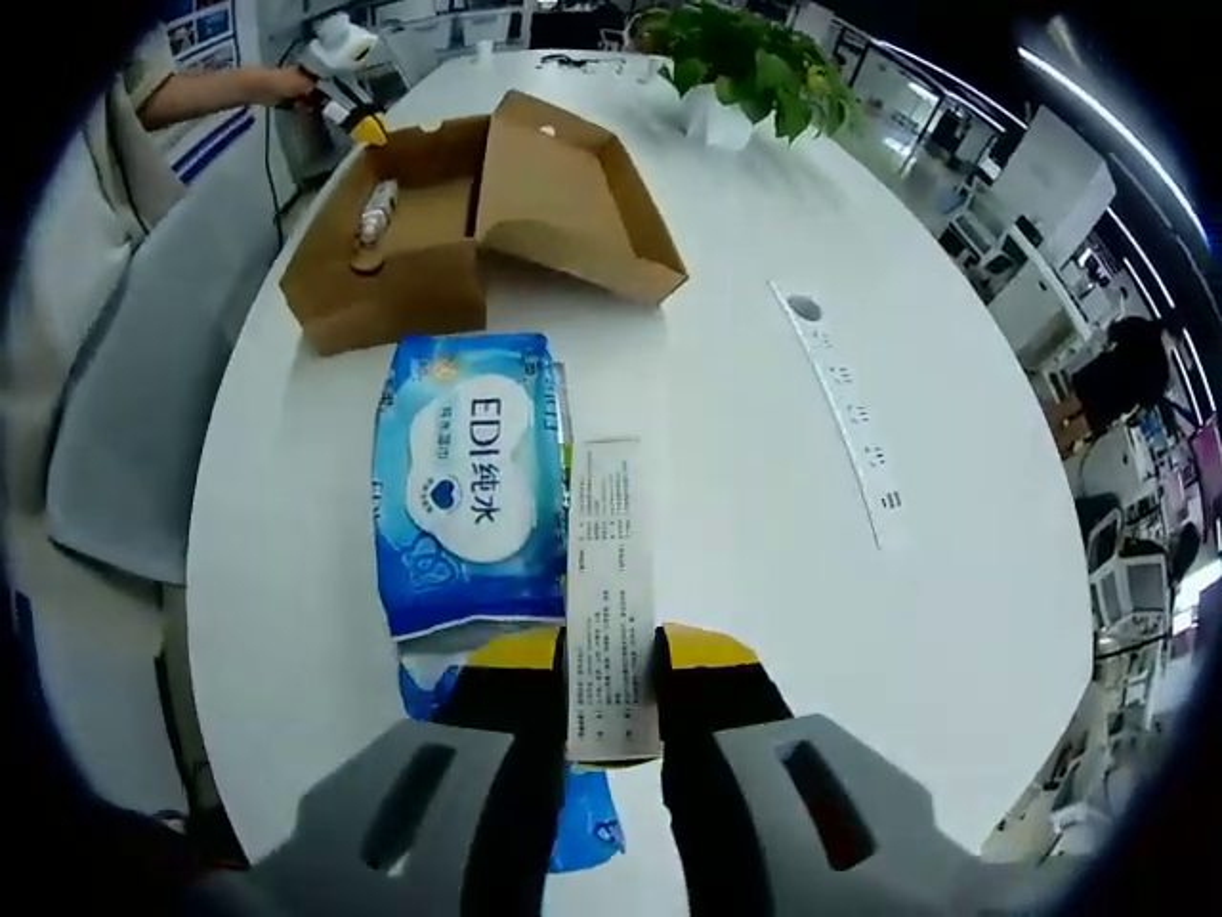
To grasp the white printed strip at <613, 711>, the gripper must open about 1.0 inches.
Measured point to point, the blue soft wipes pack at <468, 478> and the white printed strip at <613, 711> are 6.0 inches apart.
